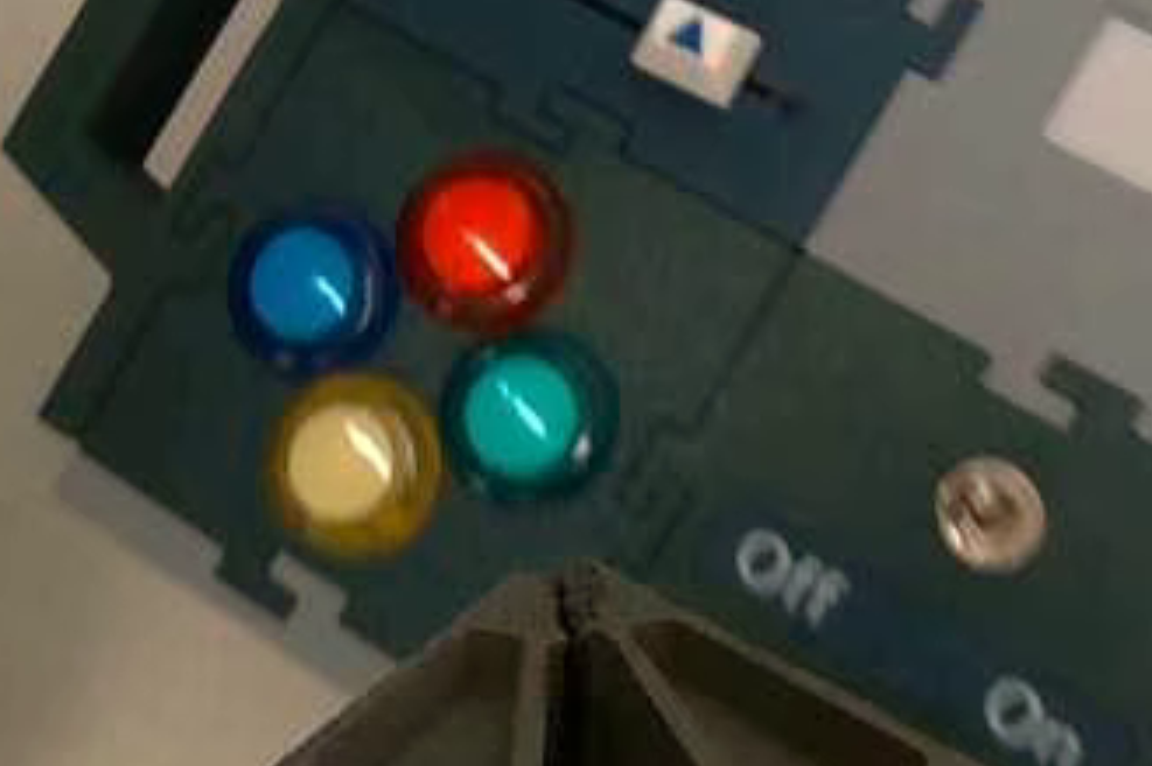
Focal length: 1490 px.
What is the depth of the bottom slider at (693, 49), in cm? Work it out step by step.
Actual size ≈ 2.0 cm
Opposite edges: (644, 25), (747, 77)
Size in the image = √((747 − 644)² + (77 − 25)²) = 115 px
Depth = focal length × actual size ÷ size in the image = 1490 × 2.0 ÷ 115 = 25.9 cm
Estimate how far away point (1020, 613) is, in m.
0.246
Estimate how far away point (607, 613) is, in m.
0.122
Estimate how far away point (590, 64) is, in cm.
27.2
